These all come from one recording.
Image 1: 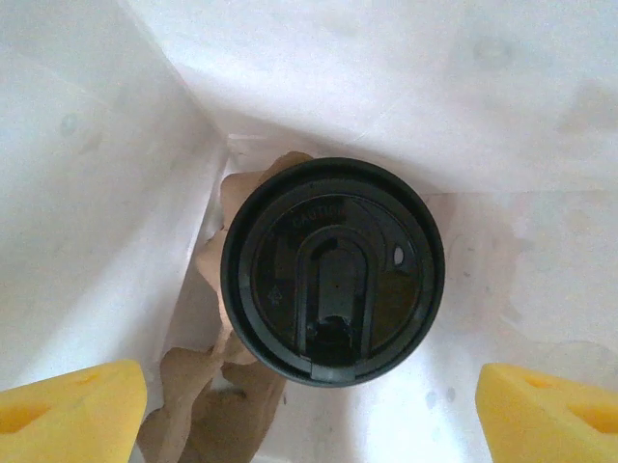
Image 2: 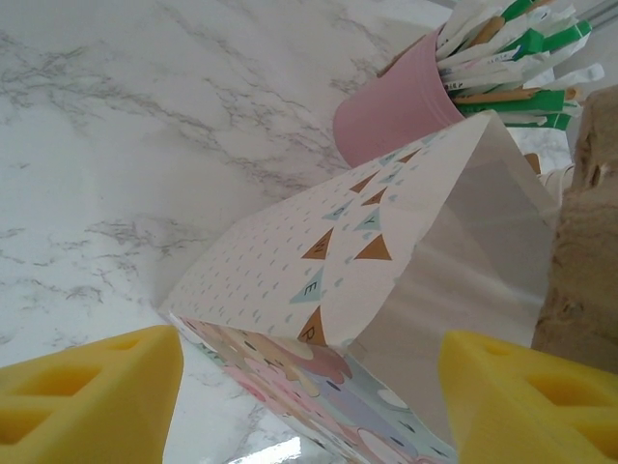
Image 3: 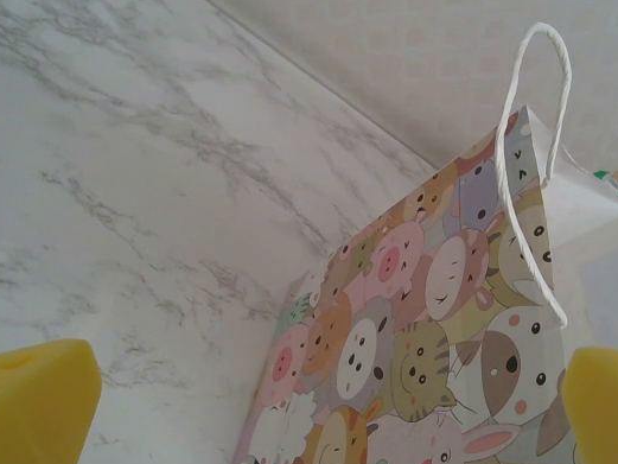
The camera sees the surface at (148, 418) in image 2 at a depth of 3.1 inches.
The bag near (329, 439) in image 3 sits 10.2 inches from the camera.
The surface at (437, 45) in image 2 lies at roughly 12.5 inches from the camera.
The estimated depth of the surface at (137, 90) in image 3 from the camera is 17.8 inches.
